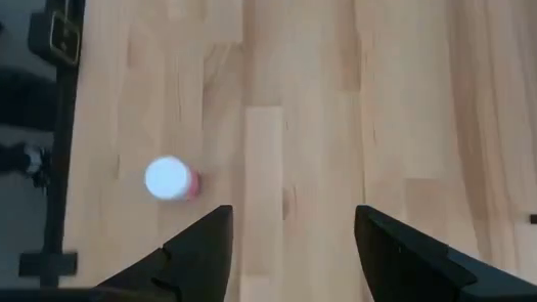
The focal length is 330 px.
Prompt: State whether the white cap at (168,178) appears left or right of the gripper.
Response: left

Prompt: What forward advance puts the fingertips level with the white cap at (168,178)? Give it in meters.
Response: 0.174

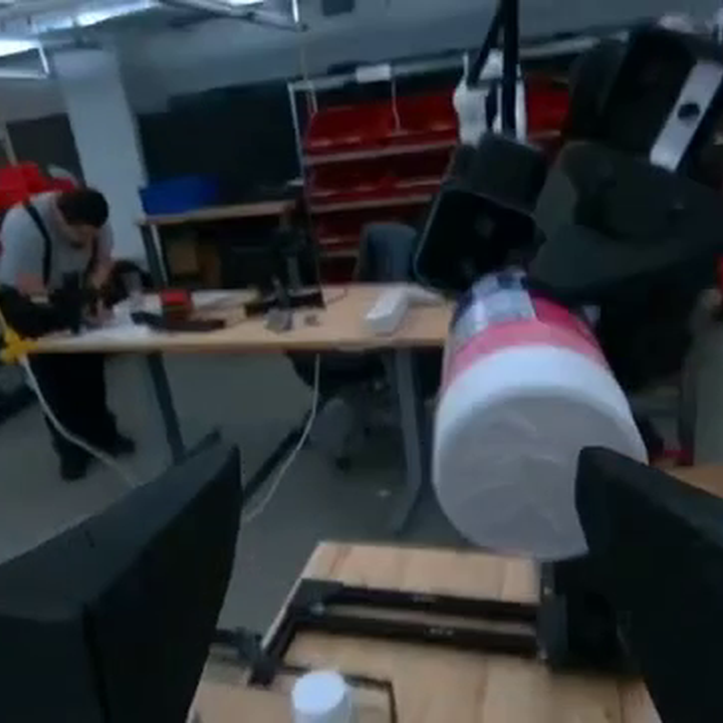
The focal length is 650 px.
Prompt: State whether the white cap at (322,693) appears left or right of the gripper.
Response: left

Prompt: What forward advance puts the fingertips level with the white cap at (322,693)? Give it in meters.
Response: 0.253

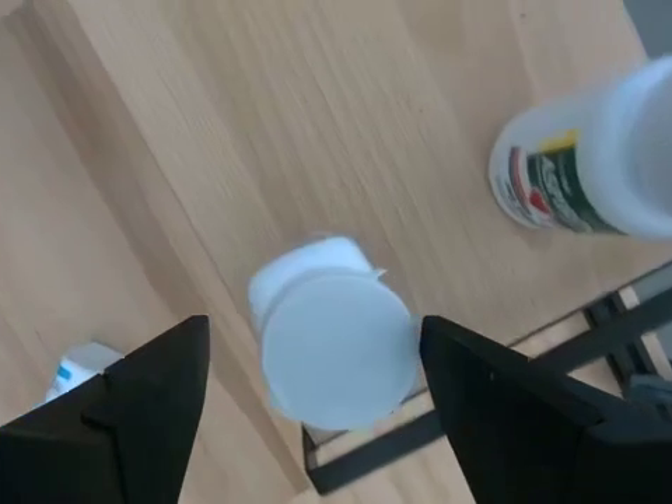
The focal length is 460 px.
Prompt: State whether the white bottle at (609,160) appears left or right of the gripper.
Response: right

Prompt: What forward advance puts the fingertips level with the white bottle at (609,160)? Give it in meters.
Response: 0.026

